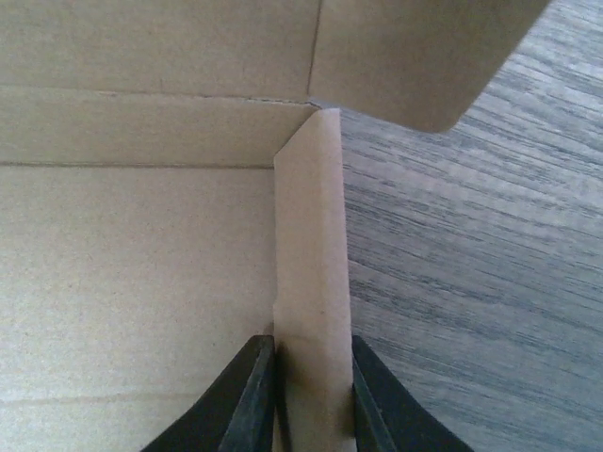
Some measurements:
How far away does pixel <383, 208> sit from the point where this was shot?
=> 11.0cm
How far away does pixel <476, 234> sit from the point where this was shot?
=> 11.1cm
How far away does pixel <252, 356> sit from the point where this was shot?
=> 8.0cm
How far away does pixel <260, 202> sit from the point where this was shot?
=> 10.3cm
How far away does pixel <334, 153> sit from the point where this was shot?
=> 7.2cm
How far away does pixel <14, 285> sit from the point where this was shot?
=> 9.3cm
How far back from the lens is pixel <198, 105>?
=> 7.0cm
